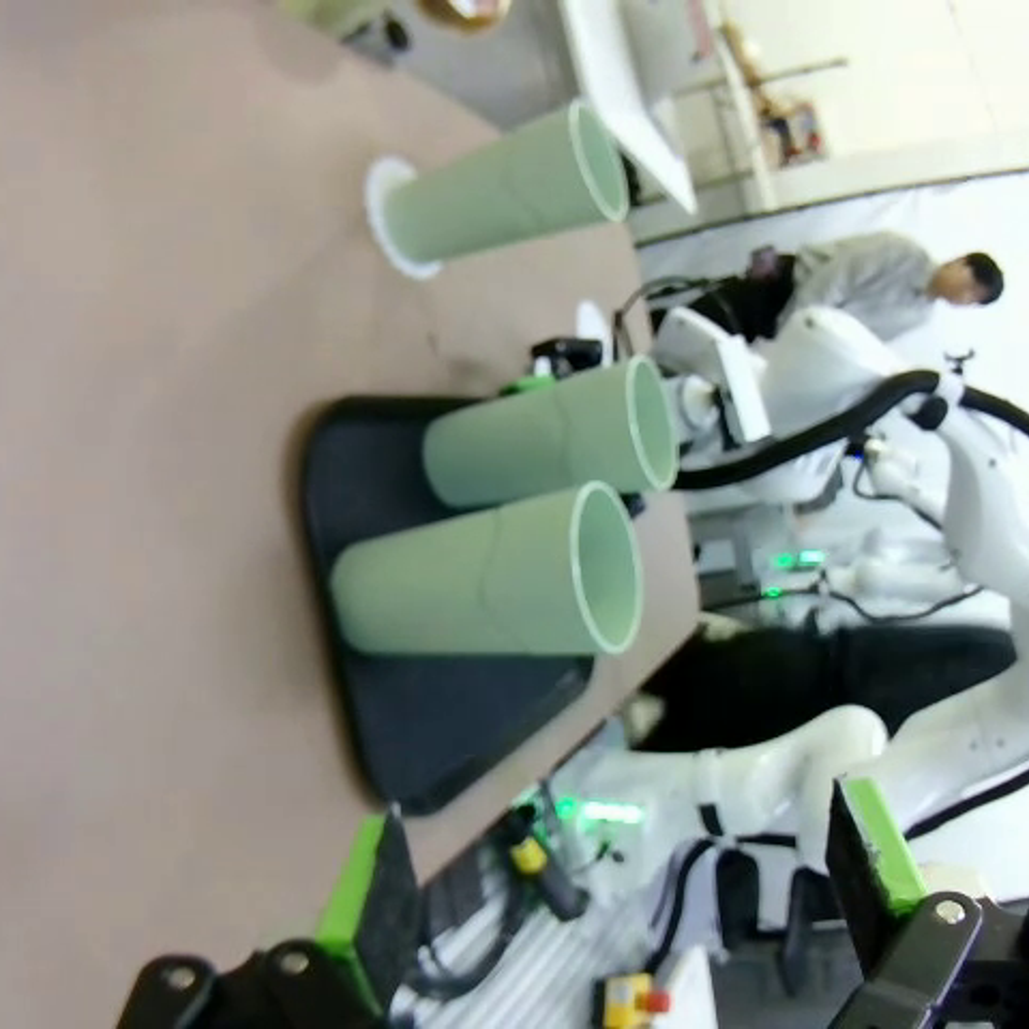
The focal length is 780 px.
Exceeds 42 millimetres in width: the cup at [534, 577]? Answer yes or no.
yes
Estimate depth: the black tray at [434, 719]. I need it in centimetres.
50.5 centimetres
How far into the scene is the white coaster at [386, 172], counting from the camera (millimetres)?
534 millimetres
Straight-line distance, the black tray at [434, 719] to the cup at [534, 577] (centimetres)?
18.8 centimetres
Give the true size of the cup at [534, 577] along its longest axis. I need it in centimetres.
17.0 centimetres
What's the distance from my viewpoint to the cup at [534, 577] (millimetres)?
365 millimetres
